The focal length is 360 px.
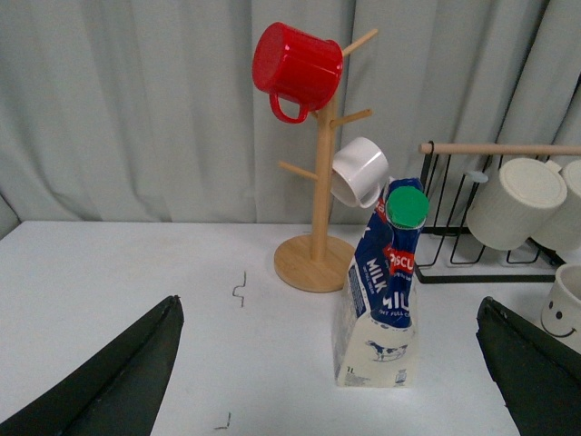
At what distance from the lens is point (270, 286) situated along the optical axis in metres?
0.489

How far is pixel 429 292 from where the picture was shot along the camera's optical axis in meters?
0.485

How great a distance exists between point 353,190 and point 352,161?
3.7cm

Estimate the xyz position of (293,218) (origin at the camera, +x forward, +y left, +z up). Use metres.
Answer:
(0.618, -0.005, 0.008)

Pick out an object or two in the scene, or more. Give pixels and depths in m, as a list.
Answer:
- milk (381,291): 0.310 m

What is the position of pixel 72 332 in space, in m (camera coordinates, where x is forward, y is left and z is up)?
(0.416, 0.253, -0.127)

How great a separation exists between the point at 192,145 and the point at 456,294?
0.418 metres

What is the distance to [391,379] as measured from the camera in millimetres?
349

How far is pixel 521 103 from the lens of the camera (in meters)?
0.497

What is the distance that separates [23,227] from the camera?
23.74 inches

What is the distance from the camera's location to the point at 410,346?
12.16 inches

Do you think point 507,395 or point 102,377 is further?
point 507,395

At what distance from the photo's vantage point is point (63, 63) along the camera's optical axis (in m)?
0.443

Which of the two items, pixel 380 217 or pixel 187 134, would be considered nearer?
pixel 380 217

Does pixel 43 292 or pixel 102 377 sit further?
pixel 43 292

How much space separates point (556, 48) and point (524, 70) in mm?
38

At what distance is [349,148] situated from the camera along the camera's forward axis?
469 millimetres

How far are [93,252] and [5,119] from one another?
0.706ft
